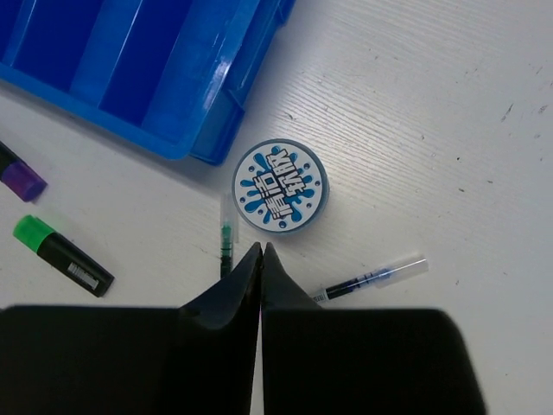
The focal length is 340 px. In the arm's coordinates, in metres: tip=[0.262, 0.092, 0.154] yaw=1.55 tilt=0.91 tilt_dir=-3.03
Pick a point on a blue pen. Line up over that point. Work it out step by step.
Blue pen: pixel (413, 267)
Where the gripper would land: (297, 234)
Offset right in the image ≈ 0.096 m
Offset up in the image ≈ -0.026 m
Image right, in the arm's axes = (cos(yaw), sin(yaw)) = (cos(1.55), sin(1.55)) = (0.021, 1.000)
Image up, in the arm's axes = (-sin(yaw), cos(yaw)) = (-1.000, 0.021)
Move = offset right · image right + offset up · image up = 0.096 · (0.021, 1.000) + (-0.026) · (-1.000, 0.021) = (0.028, 0.095) m
Target = tip + move = (0.262, 0.092) + (0.028, 0.095) = (0.290, 0.187) m
Distance to move = √(0.028² + 0.095²) = 0.099 m
Lined up already (within 0.02 m)? 0.099 ≥ 0.02, so no
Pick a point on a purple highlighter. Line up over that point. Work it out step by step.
Purple highlighter: pixel (18, 176)
Where the gripper would land: (297, 234)
Offset right in the image ≈ -0.264 m
Offset up in the image ≈ 0.050 m
Image right, in the arm's axes = (cos(yaw), sin(yaw)) = (cos(1.55), sin(1.55)) = (0.021, 1.000)
Image up, in the arm's axes = (-sin(yaw), cos(yaw)) = (-1.000, 0.021)
Move = offset right · image right + offset up · image up = -0.264 · (0.021, 1.000) + 0.050 · (-1.000, 0.021) = (-0.056, -0.263) m
Target = tip + move = (0.262, 0.092) + (-0.056, -0.263) = (0.206, -0.171) m
Distance to move = √((-0.056)² + (-0.263)²) = 0.269 m
Lined up already (within 0.02 m)? 0.269 ≥ 0.02, so no
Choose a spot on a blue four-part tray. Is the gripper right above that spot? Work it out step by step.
Blue four-part tray: pixel (160, 73)
Where the gripper would land: (297, 234)
Offset right in the image ≈ -0.122 m
Offset up in the image ≈ 0.141 m
Image right, in the arm's axes = (cos(yaw), sin(yaw)) = (cos(1.55), sin(1.55)) = (0.021, 1.000)
Image up, in the arm's axes = (-sin(yaw), cos(yaw)) = (-1.000, 0.021)
Move = offset right · image right + offset up · image up = -0.122 · (0.021, 1.000) + 0.141 · (-1.000, 0.021) = (-0.144, -0.119) m
Target = tip + move = (0.262, 0.092) + (-0.144, -0.119) = (0.118, -0.027) m
Distance to move = √((-0.144)² + (-0.119)²) = 0.187 m
Lined up (within 0.02 m)? 0.187 ≥ 0.02, so no
